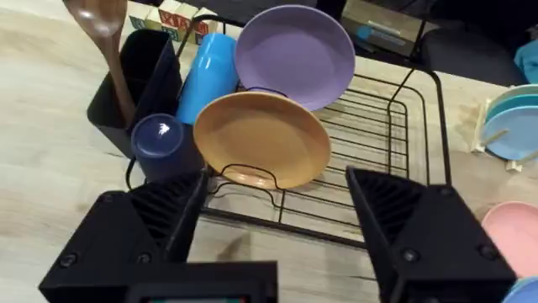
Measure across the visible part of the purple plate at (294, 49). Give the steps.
Actual size ~ 17.1 cm
Edge pixels: (241, 34), (353, 73)
Size in the image = sqrt((353 - 241)**2 + (73 - 34)**2) = 119 px
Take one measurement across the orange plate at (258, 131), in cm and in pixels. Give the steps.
Actual size ~ 17.1 cm
Edge pixels: (196, 119), (330, 154)
Size in the image = sqrt((330 - 196)**2 + (154 - 119)**2) = 138 px
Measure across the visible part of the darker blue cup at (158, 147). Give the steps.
Actual size ~ 5.9 cm
Edge pixels: (135, 156), (192, 136)
Size in the image = sqrt((192 - 135)**2 + (156 - 136)**2) = 60 px
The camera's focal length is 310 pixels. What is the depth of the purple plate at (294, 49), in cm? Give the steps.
Depth = focal length * actual size / size in the image = 310 * 17.1 / 119 = 44.5 cm
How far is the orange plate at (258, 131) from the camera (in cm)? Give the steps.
Depth = focal length * actual size / size in the image = 310 * 17.1 / 138 = 38.4 cm
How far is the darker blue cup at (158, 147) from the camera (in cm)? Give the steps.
Depth = focal length * actual size / size in the image = 310 * 5.9 / 60 = 30.5 cm
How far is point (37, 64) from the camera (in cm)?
51.0
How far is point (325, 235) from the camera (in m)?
0.422
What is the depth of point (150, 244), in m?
0.118
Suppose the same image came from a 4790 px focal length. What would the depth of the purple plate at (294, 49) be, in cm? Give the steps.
Depth = focal length * actual size / size in the image = 4790 * 17.1 / 119 = 688.3 cm
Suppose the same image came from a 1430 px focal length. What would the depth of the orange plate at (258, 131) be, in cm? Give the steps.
Depth = focal length * actual size / size in the image = 1430 * 17.1 / 138 = 177.2 cm
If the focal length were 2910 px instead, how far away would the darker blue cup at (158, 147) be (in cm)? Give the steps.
Depth = focal length * actual size / size in the image = 2910 * 5.9 / 60 = 286.1 cm
